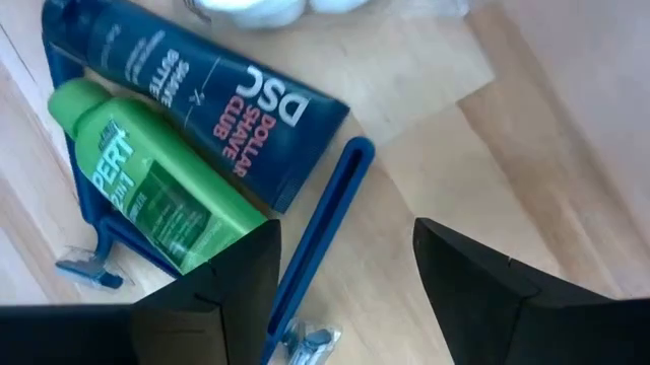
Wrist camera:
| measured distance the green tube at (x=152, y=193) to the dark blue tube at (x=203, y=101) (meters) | 0.04 |
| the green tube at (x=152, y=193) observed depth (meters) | 0.11 |
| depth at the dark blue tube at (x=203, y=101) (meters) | 0.11 |
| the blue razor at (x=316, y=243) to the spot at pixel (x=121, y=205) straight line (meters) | 0.07 |
